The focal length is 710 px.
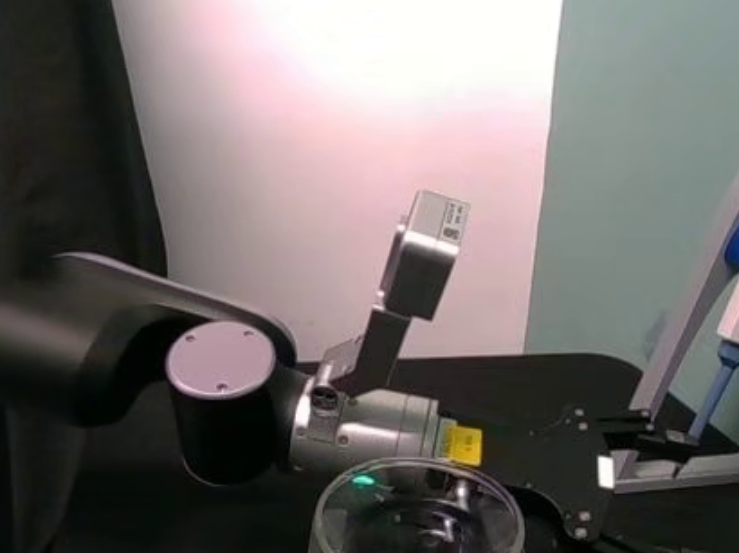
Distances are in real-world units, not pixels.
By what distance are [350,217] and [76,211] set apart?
404 millimetres

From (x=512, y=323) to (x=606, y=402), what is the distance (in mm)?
447

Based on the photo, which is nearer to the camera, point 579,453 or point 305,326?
point 579,453

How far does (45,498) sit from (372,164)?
63.5 centimetres

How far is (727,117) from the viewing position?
0.693m

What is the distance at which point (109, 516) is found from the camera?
20.60 inches

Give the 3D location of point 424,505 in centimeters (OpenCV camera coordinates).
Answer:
(1.3, 5.6, 17.1)

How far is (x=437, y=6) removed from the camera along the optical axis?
0.997m

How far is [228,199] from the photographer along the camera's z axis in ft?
3.443

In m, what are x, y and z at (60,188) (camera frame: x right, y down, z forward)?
(-0.347, -0.099, 0.808)

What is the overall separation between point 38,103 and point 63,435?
1.303 feet

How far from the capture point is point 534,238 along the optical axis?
1131 mm

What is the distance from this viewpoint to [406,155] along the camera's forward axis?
1062 millimetres

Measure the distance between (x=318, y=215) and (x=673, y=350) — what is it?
63.2 cm

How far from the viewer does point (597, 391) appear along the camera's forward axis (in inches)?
29.75

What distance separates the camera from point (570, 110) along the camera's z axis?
1012 millimetres

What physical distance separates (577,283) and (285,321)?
0.450 metres

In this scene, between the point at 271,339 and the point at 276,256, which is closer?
the point at 271,339

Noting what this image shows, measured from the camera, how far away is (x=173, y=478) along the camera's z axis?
0.575 m

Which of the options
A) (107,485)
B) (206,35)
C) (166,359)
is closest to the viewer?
(166,359)

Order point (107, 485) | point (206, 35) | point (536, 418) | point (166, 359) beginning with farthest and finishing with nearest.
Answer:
point (206, 35) > point (536, 418) > point (107, 485) > point (166, 359)

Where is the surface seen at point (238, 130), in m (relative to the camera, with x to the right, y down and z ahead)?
(-0.184, -0.206, 1.019)

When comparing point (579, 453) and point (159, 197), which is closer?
point (579, 453)
